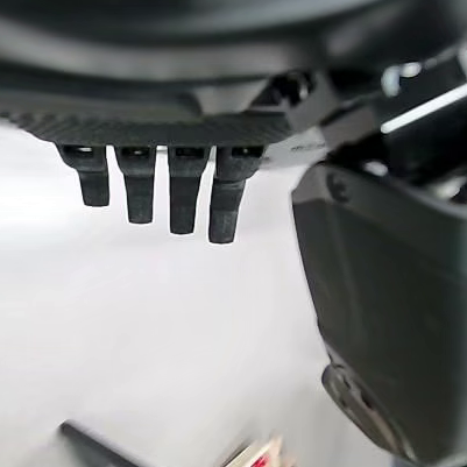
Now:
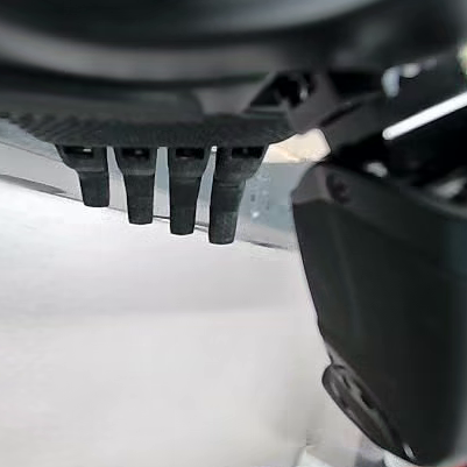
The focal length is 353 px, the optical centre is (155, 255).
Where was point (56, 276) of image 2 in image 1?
[61, 210]
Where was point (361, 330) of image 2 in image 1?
on the gripper
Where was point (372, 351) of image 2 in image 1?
on the gripper
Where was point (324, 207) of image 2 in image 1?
on the gripper
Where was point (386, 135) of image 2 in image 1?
on the gripper
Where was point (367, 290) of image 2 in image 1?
on the gripper
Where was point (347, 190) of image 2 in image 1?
on the gripper
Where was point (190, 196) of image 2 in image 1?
on the gripper
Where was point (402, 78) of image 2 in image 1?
on the gripper
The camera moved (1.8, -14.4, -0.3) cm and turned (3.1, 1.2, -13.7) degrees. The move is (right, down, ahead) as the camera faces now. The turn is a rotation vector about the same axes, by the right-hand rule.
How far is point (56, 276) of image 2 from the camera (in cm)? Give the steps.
In image 1: (61, 210)
Lens distortion: small
With the camera's turn undone = (61, 210) rotated by (-3.1, -1.2, 13.7) degrees = (65, 207)
Shift in y = 207 − 276 = -69 px
Pixels from centre = 207 − 255 = -48 px
Depth = (focal length × move down − pixels from centre × move ahead) / shift = (353 × (-14.4) − (-48) × (-0.3)) / (-69) = (-5083.2 − 14.4) / (-69) = -5097.6 / (-69) = 73.9 cm
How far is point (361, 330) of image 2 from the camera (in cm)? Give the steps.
In image 1: it moves with the camera, so can't triangulate
Estimated depth ≈ 7.0 cm
